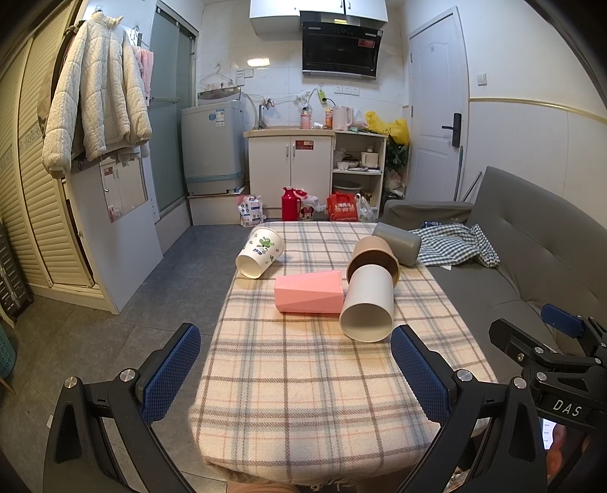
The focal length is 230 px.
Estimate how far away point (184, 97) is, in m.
1.569
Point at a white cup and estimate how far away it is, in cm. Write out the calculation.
Position in the image: (264, 245)
Opposite edges: (239, 271), (276, 232)
Apparent size = √((276 − 239)² + (271 − 232)²) = 54 px
Physical size ≈ 9.9 cm
Depth = focal length × physical size / apparent size = 230 × 9.9 / 54 = 42.2 cm
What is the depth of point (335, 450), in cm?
17.0
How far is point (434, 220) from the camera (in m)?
1.073
